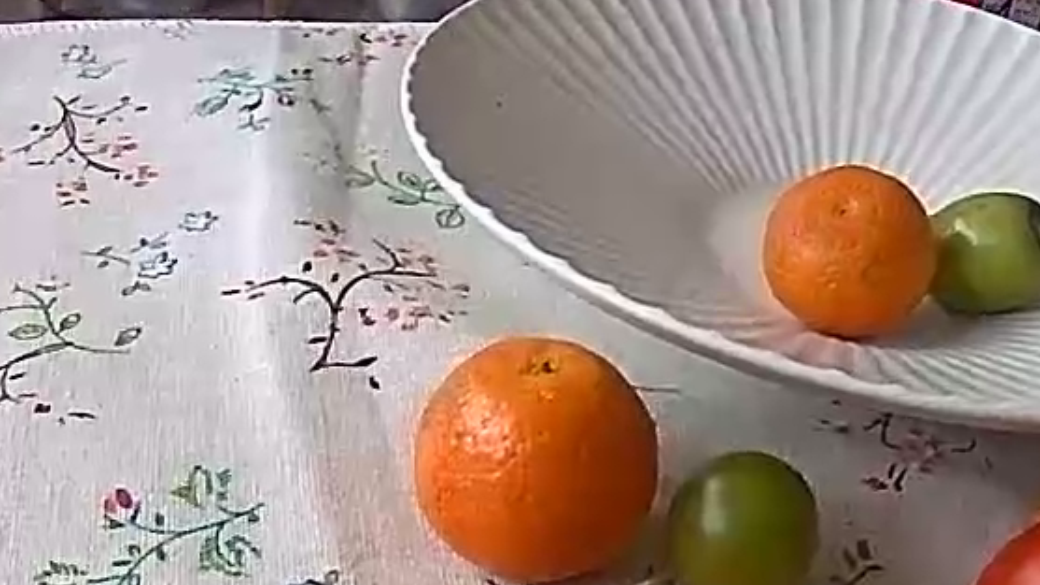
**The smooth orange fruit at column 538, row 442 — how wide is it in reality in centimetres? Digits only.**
4.0

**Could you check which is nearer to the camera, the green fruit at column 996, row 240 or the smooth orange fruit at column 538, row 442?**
smooth orange fruit

